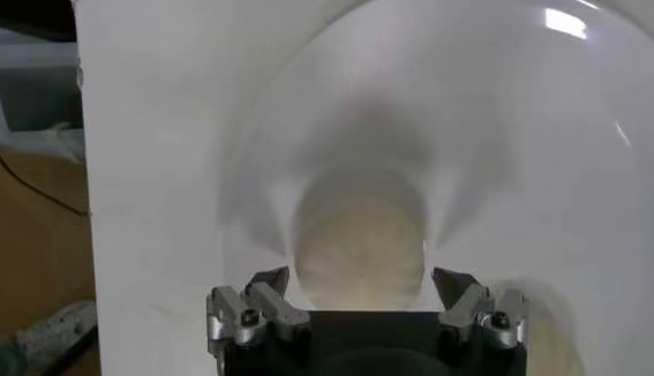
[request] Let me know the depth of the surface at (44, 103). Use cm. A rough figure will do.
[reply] Roughly 78 cm.
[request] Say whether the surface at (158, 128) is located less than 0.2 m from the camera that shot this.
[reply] No.
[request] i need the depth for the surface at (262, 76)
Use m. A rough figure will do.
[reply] Roughly 0.25 m.
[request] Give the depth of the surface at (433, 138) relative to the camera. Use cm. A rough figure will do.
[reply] Roughly 24 cm.
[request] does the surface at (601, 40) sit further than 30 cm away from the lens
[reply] No.
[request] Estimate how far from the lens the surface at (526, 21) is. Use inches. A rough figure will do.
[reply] Roughly 9 in.
